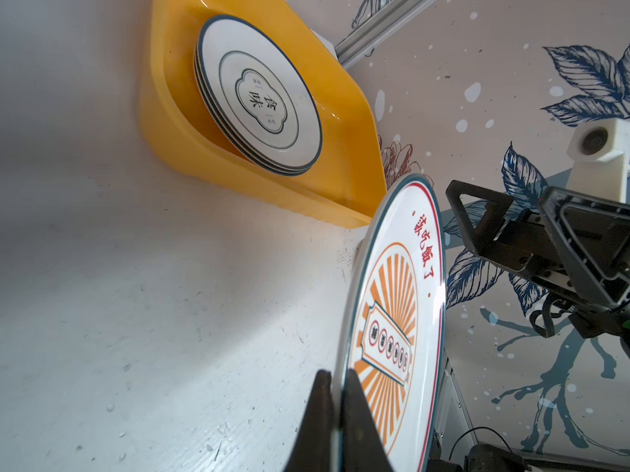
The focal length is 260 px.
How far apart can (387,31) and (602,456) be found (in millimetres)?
978

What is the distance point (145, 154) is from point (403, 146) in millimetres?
545

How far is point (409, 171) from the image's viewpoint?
2.046 feet

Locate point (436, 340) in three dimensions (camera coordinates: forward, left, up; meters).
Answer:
(0.215, -0.102, -0.081)

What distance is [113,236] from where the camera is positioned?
0.664 ft

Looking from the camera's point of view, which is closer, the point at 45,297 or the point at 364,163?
the point at 45,297

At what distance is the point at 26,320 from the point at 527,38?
2.382 feet

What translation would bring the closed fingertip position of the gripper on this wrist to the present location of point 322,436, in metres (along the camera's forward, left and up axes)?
(-0.029, 0.004, 0.003)

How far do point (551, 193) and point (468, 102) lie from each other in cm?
47.0

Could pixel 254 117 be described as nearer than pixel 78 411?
No

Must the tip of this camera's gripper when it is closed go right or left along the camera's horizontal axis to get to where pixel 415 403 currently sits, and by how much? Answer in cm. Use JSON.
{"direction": "right", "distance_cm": 6.6}

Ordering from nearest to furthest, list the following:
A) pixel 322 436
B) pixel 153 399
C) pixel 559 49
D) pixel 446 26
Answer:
pixel 322 436, pixel 153 399, pixel 559 49, pixel 446 26

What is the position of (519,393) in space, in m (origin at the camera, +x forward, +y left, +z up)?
(0.584, -0.475, -0.340)

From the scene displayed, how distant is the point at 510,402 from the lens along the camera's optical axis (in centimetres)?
60.4

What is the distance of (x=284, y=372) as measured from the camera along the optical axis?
285 mm

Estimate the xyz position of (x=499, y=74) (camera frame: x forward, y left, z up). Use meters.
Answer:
(0.481, -0.359, 0.293)

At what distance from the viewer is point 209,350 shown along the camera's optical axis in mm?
233

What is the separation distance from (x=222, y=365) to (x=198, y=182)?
0.517 feet

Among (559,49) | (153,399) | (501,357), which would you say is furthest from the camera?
(501,357)

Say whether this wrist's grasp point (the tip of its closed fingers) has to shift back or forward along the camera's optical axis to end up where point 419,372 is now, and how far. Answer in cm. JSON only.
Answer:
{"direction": "forward", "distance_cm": 10.0}

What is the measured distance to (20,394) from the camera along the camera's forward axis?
155mm

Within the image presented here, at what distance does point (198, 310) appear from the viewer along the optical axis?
0.234m

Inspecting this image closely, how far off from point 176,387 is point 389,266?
18.2cm

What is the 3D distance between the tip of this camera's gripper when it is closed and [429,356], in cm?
14.7

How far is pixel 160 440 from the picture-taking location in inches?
7.64

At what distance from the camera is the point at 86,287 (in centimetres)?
18.5

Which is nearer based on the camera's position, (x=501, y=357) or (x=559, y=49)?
(x=559, y=49)
